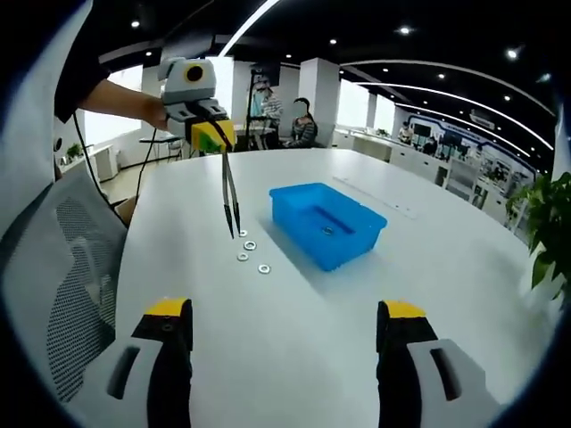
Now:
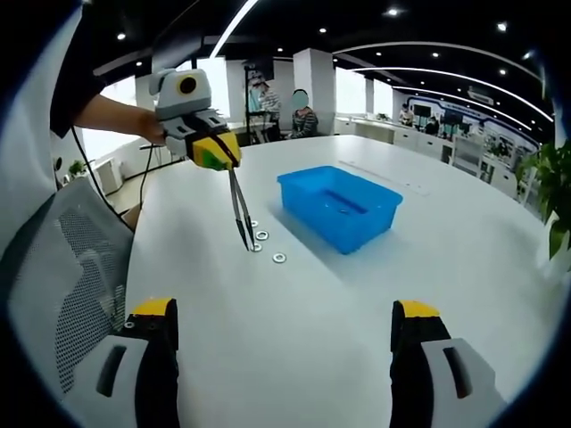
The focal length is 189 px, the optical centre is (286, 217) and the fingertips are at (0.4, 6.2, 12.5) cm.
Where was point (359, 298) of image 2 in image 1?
[339, 315]
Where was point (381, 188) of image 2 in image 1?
[367, 210]
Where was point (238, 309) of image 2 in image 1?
[222, 314]
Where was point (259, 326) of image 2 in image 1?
[240, 332]
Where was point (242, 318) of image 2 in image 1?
[224, 323]
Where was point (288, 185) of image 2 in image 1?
[279, 199]
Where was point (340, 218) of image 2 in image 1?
[325, 237]
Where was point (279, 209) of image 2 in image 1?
[269, 221]
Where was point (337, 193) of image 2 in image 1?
[326, 210]
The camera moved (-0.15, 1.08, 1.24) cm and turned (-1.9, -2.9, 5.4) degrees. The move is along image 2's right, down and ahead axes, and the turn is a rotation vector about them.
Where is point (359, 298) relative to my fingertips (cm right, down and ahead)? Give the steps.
Match in image 1: (339, 315)
Lens distortion: too large to triangulate
Depth by eye ≈ 16.5 cm
Right of the camera ≈ 7.3 cm
Down from the camera ≈ 8.0 cm
From the fingertips = (right, down, depth) - fingertips = (7.3, 8.0, 16.5) - (0.4, 6.2, 12.5) = (6.9, 1.8, 4.0) cm
Between the fingers? no
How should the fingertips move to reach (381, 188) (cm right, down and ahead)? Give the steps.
Match in image 1: (367, 210)
Lens distortion: small
Without the rotation = (367, 210) rotated by (1.9, 2.9, -5.4) degrees = (377, 195)
Shift in y = 195 - 188 = 7 px, too small to triangulate
Depth by eye ≈ 26.2 cm
Right of the camera ≈ 14.6 cm
Down from the camera ≈ -4.5 cm
From the fingertips = (right, down, depth) - fingertips = (14.6, -4.5, 26.2) - (0.4, 6.2, 12.5) = (14.2, -10.7, 13.7) cm
Between the fingers? no
